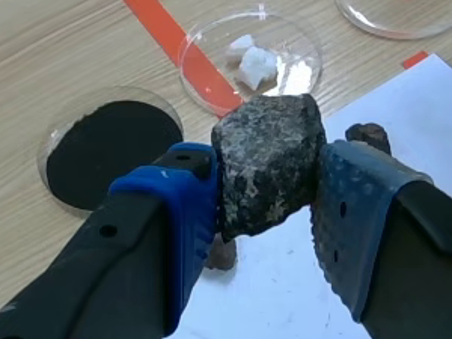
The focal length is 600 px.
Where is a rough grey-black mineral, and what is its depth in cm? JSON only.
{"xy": [268, 142], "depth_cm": 14.3}
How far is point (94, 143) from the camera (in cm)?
34.5
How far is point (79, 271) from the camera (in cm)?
9.2
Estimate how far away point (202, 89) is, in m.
0.364
